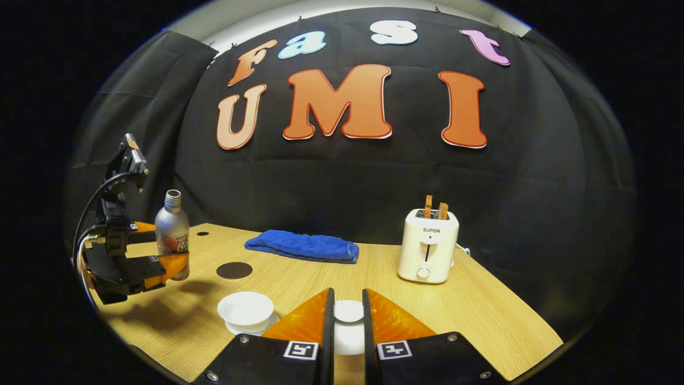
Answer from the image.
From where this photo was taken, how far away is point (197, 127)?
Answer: 75.4 cm.
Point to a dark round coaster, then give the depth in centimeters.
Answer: (235, 270), 39.0 cm
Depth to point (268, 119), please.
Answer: 64.8 cm.
